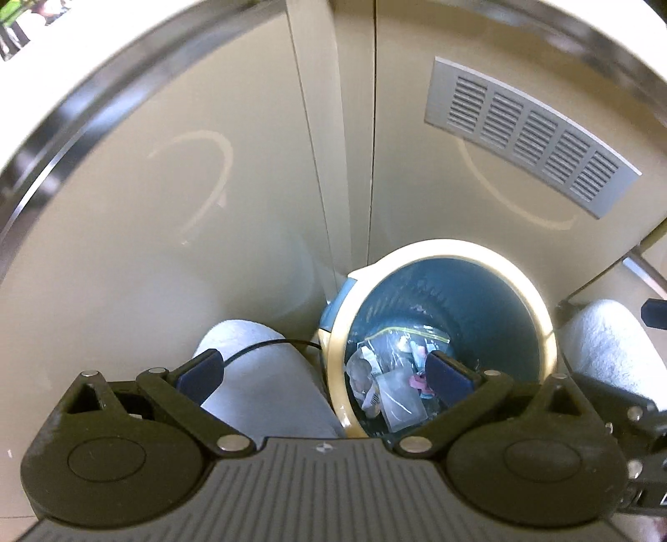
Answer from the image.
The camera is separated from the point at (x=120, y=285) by 20 cm.
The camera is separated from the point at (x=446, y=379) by 11 cm.
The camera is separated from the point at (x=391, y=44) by 23 cm.
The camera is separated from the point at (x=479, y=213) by 37 cm.
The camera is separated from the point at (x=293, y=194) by 36 cm.
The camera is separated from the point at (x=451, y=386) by 11 cm.
